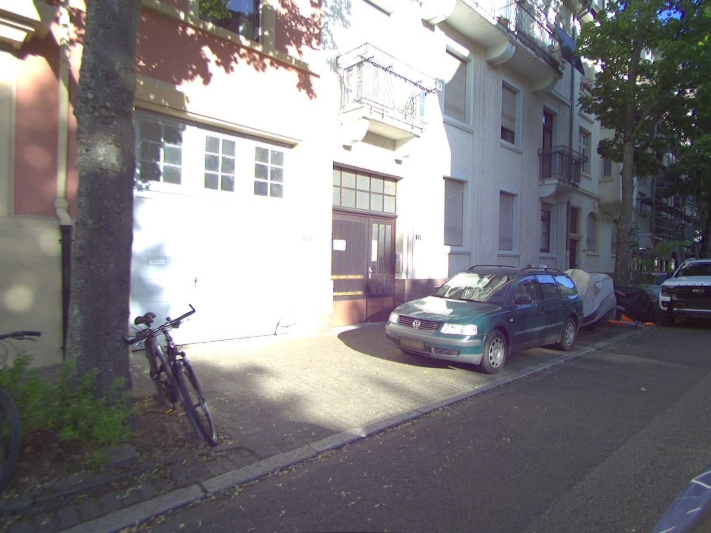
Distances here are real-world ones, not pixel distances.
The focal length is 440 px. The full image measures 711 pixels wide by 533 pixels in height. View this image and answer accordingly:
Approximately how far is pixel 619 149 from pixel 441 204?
28.0ft

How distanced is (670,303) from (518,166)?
581 centimetres

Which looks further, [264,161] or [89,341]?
[264,161]

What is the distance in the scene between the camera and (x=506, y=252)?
1413 cm

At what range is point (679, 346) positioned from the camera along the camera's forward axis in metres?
8.58

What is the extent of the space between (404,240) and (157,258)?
5.72 metres

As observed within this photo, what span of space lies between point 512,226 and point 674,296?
16.0ft

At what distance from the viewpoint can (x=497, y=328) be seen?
20.7 feet

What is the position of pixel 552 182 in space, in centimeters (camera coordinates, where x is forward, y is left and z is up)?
(1614, -718, 294)

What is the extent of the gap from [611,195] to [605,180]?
2.46 ft

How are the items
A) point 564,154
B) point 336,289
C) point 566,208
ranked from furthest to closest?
point 566,208 > point 564,154 > point 336,289

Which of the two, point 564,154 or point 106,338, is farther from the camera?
point 564,154

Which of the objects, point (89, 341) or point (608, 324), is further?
point (608, 324)

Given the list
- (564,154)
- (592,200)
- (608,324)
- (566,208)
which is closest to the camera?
(608,324)

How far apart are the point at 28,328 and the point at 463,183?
1134 centimetres

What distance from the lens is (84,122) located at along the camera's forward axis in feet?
11.1

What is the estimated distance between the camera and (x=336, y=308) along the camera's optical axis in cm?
947

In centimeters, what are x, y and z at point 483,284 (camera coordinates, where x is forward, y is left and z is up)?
(825, -239, -31)

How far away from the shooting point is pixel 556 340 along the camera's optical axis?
8.09 metres

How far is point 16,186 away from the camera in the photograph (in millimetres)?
5363

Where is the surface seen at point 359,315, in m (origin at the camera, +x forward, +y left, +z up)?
(10.02, -0.09, -1.07)

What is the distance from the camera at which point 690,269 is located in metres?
13.4

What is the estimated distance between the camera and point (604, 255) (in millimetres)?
20828
